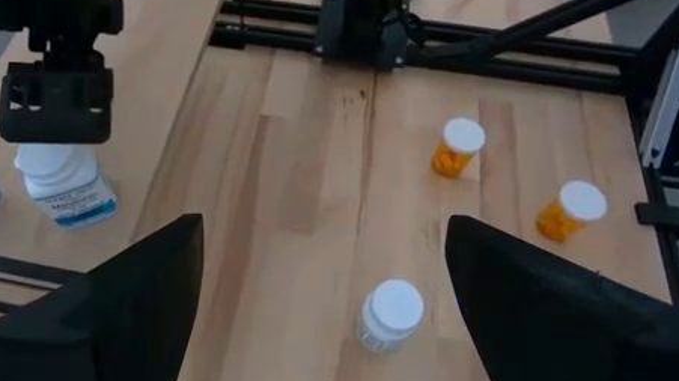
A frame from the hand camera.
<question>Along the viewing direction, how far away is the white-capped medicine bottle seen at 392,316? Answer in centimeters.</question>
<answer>40.9 cm.</answer>
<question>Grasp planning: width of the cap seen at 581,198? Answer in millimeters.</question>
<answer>46 mm.</answer>
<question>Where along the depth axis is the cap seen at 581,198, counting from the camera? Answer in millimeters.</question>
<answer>500 mm.</answer>
